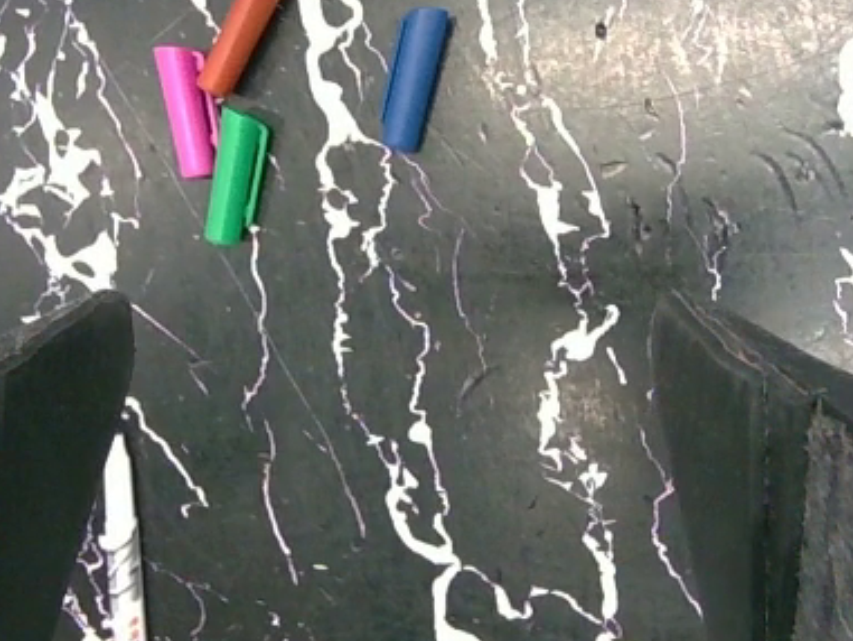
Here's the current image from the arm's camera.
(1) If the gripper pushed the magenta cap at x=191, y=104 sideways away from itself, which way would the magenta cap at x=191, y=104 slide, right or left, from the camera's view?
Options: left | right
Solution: left
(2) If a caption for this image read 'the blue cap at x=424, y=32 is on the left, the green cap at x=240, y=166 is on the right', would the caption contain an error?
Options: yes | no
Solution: yes
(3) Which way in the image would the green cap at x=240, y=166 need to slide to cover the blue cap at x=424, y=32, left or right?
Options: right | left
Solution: right
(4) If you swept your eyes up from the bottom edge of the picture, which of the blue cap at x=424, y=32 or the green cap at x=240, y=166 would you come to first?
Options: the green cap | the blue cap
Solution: the green cap
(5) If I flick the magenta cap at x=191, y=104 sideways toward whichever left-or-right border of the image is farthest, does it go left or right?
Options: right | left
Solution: right
